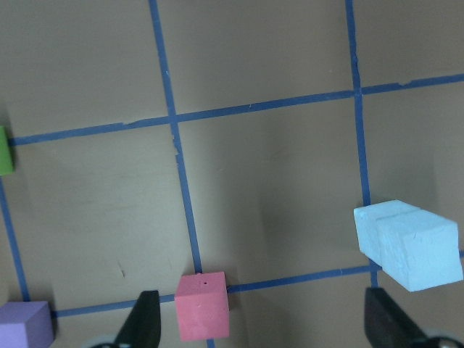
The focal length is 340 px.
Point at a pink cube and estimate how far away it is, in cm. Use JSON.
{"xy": [201, 304], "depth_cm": 42.4}
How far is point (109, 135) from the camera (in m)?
0.452
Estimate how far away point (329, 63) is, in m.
0.447
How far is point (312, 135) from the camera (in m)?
0.458
